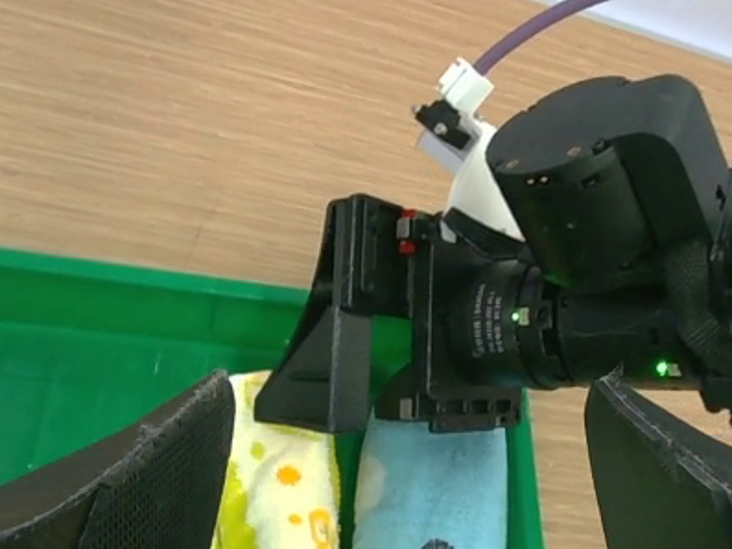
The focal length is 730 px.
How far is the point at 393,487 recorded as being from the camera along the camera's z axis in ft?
1.26

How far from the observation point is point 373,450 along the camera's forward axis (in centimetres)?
40.4

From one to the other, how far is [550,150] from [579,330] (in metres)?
0.08

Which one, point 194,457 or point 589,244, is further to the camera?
point 589,244

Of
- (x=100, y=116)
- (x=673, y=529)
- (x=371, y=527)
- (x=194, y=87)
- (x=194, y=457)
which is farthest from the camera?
(x=194, y=87)

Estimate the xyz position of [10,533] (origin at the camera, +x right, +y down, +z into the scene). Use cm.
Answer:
(-3.5, 2.6, 7.3)

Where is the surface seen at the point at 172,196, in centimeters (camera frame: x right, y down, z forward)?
(-13.1, -5.3, 51.0)

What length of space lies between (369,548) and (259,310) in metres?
0.15

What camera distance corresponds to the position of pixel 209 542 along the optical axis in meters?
0.13

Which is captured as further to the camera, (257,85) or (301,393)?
(257,85)

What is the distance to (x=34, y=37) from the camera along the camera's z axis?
0.56 metres

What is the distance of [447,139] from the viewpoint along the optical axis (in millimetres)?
337

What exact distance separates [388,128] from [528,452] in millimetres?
302

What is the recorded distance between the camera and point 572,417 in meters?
0.49

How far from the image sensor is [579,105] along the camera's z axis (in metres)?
0.23

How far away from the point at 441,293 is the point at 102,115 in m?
0.33

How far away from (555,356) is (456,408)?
6.3 centimetres

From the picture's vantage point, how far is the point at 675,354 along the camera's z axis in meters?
0.25

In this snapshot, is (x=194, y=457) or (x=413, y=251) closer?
(x=194, y=457)

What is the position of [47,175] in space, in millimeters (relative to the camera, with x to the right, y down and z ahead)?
(-207, -64, 495)

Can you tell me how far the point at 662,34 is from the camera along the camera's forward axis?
2.594ft

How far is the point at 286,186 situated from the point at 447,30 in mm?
260

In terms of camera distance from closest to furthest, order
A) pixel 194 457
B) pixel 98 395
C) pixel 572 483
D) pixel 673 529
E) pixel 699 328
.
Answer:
1. pixel 673 529
2. pixel 194 457
3. pixel 699 328
4. pixel 98 395
5. pixel 572 483
